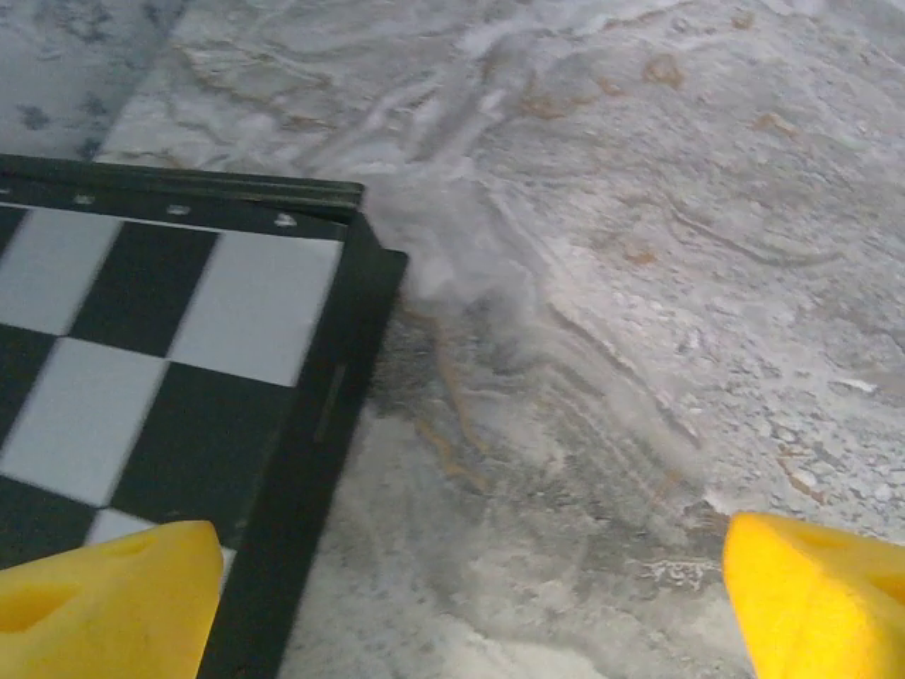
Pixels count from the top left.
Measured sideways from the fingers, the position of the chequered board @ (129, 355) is 9 centimeters left.
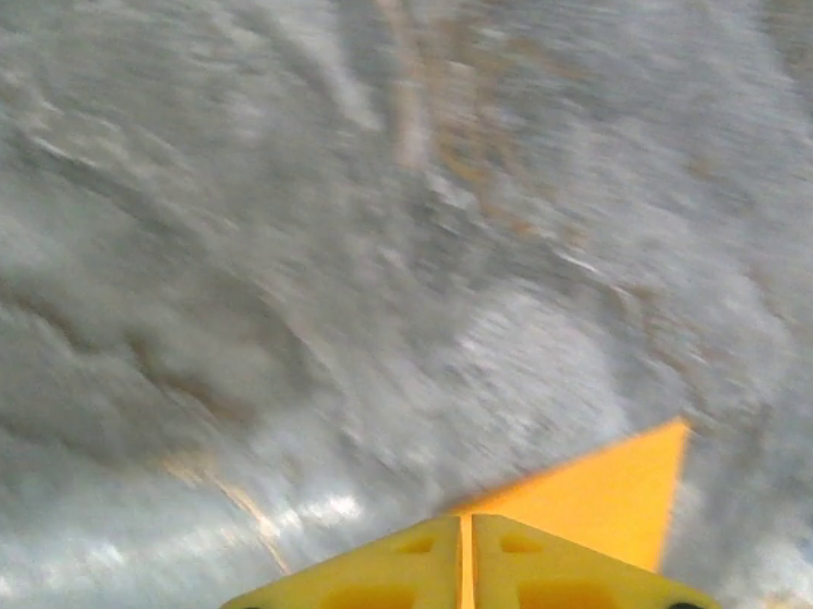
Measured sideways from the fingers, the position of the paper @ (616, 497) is 5 centimeters right.
